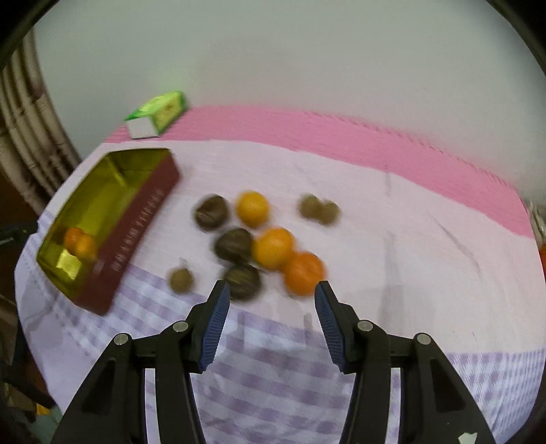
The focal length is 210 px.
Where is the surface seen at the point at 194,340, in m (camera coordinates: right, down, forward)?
(-0.029, 0.042, 0.069)

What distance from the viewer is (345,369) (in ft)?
0.207

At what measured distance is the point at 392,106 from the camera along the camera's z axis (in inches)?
12.00

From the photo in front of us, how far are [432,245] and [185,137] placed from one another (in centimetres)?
45.5

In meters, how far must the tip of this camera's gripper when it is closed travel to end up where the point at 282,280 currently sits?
0.070

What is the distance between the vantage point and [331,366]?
0.490 ft

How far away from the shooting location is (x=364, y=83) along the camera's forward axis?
292 millimetres

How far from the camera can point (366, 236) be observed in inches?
8.69

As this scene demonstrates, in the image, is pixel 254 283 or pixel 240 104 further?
pixel 240 104

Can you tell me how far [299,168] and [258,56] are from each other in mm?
262

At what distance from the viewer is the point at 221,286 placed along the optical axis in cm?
10.8

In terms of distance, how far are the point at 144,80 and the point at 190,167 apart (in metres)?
0.381

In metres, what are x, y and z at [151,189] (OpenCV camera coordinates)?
(-0.150, -0.054, 0.230)

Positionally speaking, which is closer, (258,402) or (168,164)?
(258,402)

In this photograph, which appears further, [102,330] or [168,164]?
[168,164]

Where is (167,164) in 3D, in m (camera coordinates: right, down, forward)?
(-0.141, -0.091, 0.251)

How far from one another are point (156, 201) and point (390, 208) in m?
0.305

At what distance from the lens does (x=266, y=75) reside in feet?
1.114

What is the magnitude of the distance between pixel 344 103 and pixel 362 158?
0.468ft

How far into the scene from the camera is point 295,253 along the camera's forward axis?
186 millimetres

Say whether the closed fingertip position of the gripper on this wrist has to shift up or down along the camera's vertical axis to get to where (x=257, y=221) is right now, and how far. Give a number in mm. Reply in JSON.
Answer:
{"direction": "up", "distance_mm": 47}

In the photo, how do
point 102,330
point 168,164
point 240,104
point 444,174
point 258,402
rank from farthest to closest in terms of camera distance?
1. point 240,104
2. point 444,174
3. point 168,164
4. point 102,330
5. point 258,402

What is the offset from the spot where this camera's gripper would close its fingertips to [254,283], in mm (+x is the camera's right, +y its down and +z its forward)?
(-16, 8, 48)

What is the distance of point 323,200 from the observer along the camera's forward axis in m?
0.251

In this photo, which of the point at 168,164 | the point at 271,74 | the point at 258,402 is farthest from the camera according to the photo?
the point at 271,74

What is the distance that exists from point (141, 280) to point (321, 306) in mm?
197

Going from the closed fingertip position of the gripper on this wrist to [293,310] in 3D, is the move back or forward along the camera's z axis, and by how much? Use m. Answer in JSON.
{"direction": "forward", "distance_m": 0.052}
